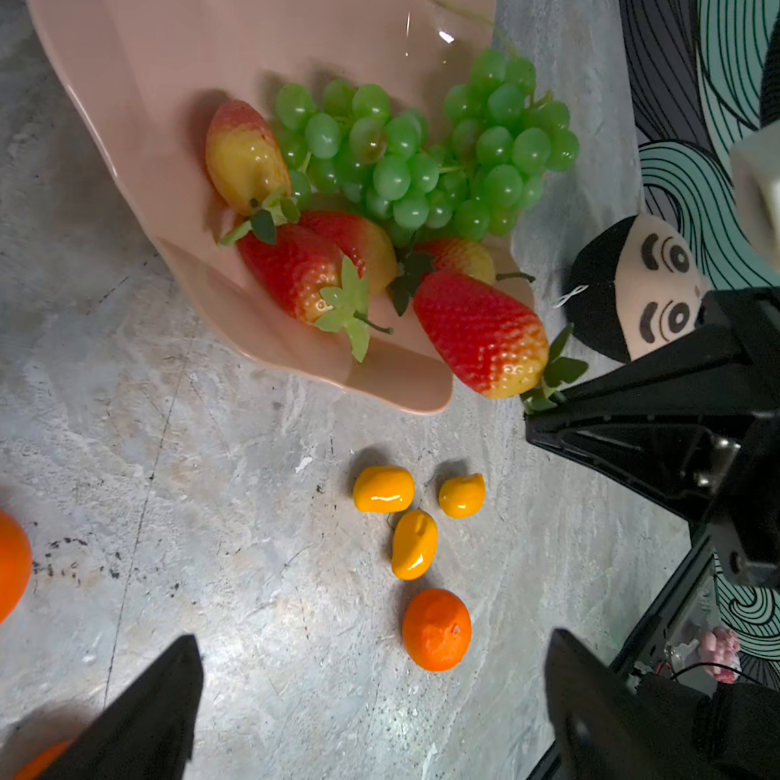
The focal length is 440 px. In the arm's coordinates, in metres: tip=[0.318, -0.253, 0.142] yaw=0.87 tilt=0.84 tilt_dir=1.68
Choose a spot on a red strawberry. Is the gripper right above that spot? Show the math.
Red strawberry: at (486, 334)
Where the gripper would land: (199, 542)
Error right in the image ≈ 0.078 m
Error up in the image ≈ 0.081 m
Image right, in the arm's axes = (cos(yaw), sin(yaw)) = (cos(0.87), sin(0.87)) = (0.645, 0.764)
Image up, in the arm's axes = (-sin(yaw), cos(yaw)) = (-0.764, 0.645)
Move = error right · image right + error up · image up = 0.078 · (0.645, 0.764) + 0.081 · (-0.764, 0.645) = (-0.012, 0.112) m
Target = tip + move = (0.318, -0.253) + (-0.012, 0.112) = (0.306, -0.141) m
Length of the move = √((-0.012)² + 0.112²) = 0.113 m
Lined up (within 0.02 m)? 0.113 ≥ 0.02, so no
